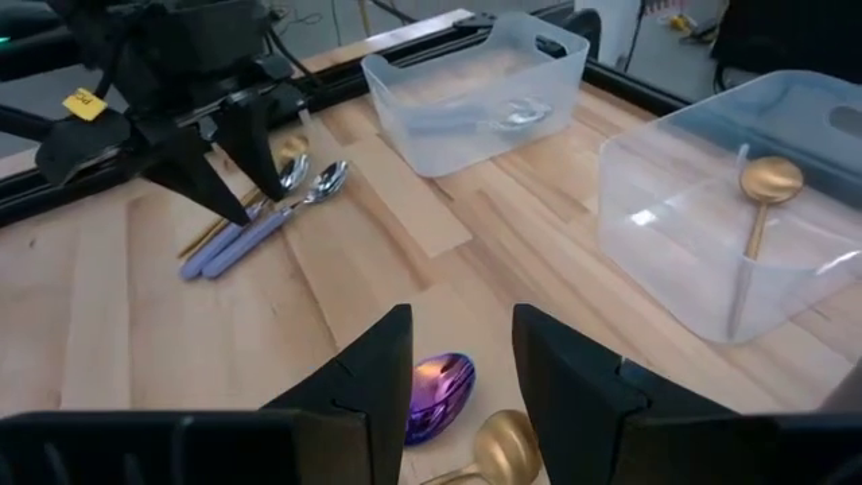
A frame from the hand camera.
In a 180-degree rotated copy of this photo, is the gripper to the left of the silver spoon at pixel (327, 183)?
yes

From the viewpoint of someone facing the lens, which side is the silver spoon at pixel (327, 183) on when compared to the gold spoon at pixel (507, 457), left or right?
right

